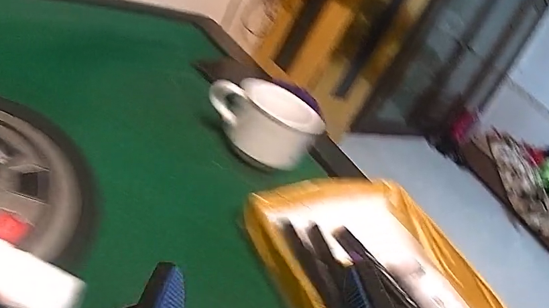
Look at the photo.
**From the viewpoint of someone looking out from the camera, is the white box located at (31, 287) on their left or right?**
left

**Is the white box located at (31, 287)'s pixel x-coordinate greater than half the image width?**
no

